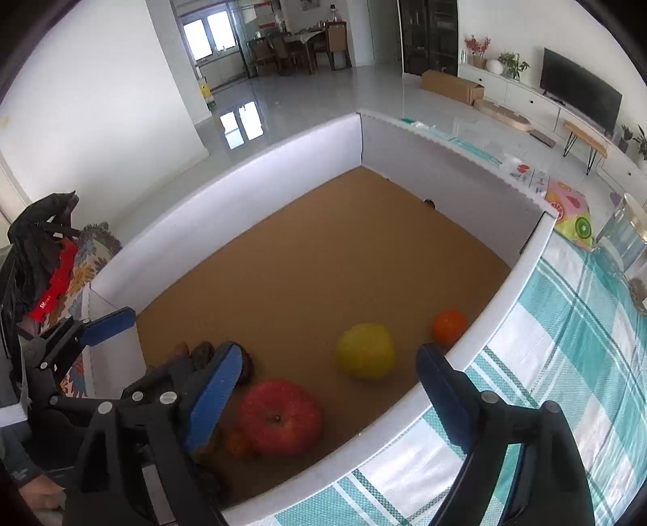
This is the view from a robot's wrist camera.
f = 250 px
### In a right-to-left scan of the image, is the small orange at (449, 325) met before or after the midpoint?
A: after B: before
B

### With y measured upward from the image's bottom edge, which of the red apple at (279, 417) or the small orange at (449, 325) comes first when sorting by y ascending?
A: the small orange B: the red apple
B

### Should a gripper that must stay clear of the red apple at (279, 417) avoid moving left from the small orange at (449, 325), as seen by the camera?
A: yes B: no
A

